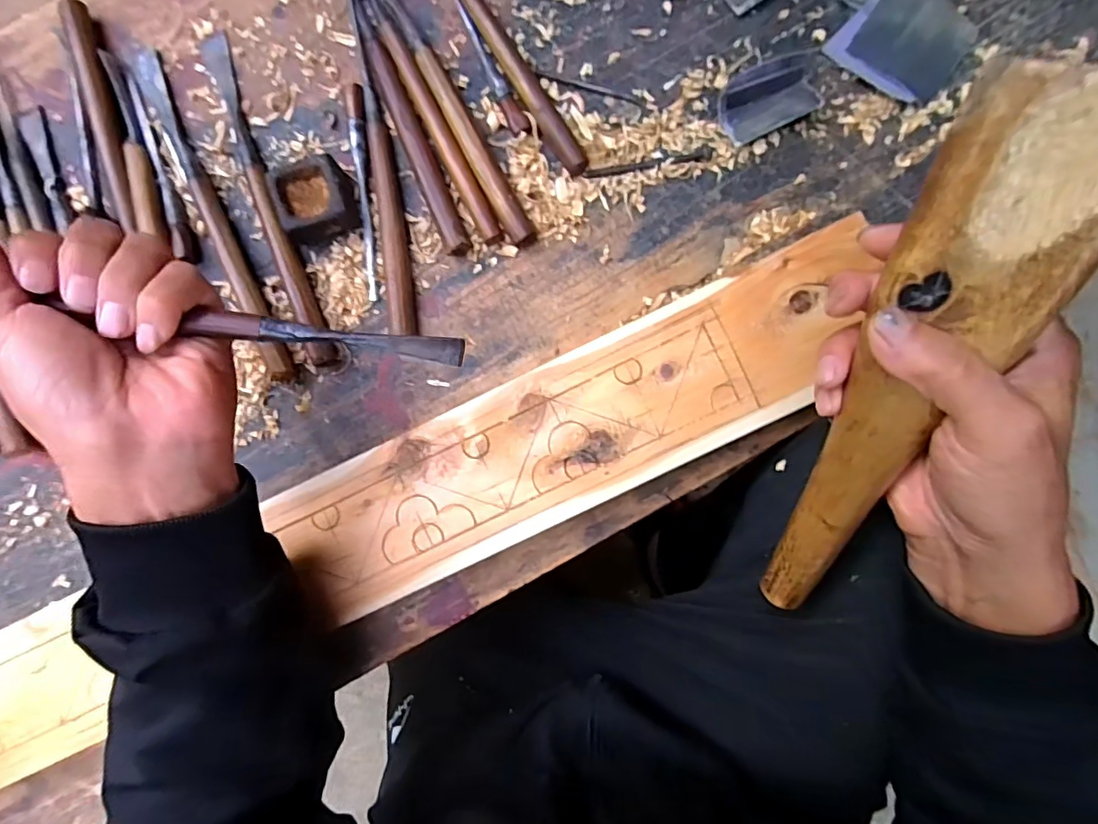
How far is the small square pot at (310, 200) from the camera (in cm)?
37.4
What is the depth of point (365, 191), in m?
0.375
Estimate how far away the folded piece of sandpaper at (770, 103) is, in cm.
36.5
